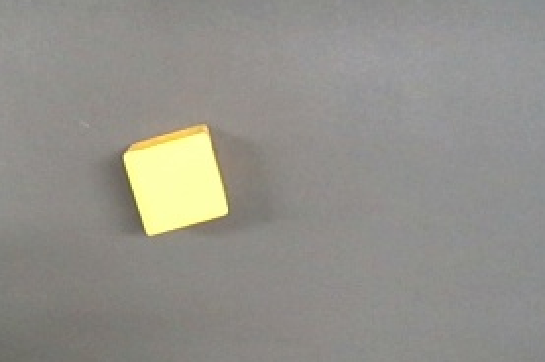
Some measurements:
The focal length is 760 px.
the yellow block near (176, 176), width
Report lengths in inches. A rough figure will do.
About 2 inches across.
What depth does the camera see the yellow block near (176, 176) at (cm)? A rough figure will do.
43 centimetres from the camera.
